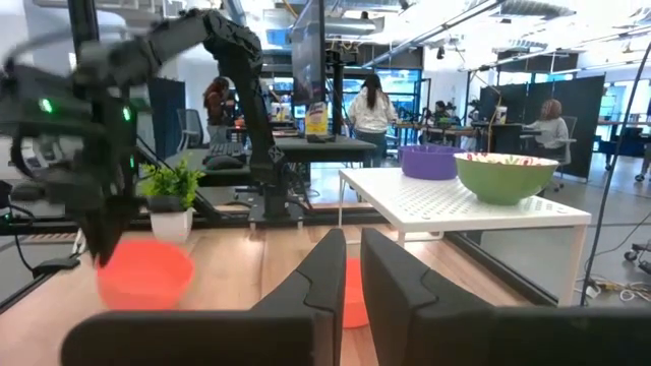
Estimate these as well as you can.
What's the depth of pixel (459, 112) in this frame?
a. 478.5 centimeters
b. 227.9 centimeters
a. 478.5 centimeters
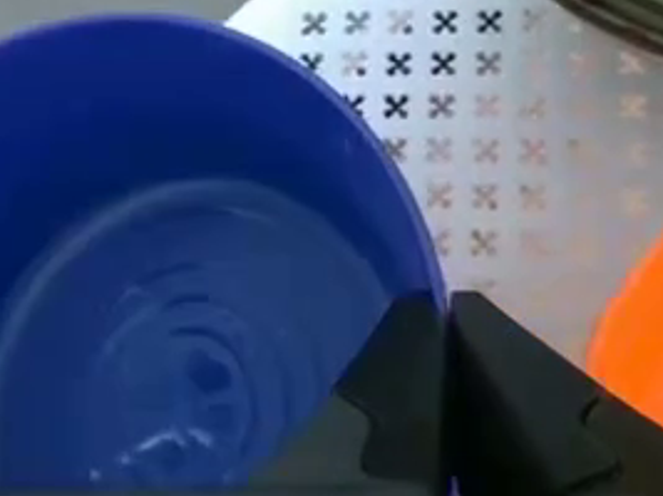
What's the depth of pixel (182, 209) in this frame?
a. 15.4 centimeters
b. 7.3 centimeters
a. 15.4 centimeters
